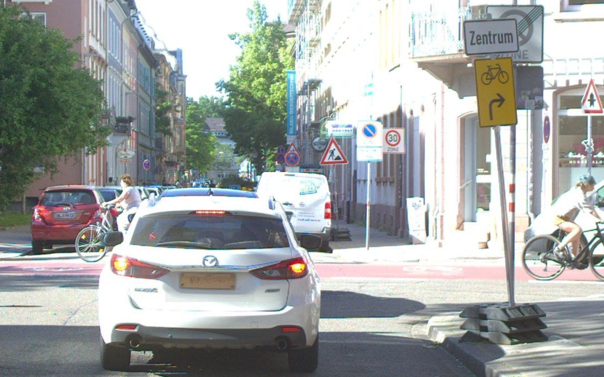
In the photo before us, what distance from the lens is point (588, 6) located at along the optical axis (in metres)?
37.5

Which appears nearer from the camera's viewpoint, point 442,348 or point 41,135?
point 442,348

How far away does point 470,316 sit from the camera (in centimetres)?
2003

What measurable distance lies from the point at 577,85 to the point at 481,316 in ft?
59.7

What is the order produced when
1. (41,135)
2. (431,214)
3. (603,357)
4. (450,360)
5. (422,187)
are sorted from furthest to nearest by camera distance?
(41,135) > (422,187) > (431,214) > (450,360) > (603,357)

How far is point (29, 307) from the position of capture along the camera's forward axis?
2080 centimetres

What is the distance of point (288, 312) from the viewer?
44.8ft

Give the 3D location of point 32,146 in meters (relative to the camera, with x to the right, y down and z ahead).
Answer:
(-9.29, -1.44, 59.70)

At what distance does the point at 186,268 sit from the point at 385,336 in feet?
16.7

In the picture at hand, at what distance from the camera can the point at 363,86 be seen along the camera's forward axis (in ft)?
236

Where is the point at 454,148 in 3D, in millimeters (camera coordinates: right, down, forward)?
(3466, -910, 39589)

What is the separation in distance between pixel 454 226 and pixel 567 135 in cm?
368

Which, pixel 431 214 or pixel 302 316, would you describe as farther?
pixel 431 214

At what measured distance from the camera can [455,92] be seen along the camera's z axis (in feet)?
130

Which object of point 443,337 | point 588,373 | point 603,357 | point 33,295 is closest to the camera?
point 588,373

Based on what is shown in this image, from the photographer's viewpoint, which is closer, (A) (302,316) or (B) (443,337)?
(A) (302,316)

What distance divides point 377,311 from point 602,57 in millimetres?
17433

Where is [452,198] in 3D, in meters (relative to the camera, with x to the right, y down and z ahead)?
(3.63, 0.24, 41.97)

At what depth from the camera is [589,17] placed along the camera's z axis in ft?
122

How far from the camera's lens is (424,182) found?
47.4 metres

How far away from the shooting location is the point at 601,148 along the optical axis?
4238 cm

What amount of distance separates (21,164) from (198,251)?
155ft

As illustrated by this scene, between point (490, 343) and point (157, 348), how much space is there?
354cm
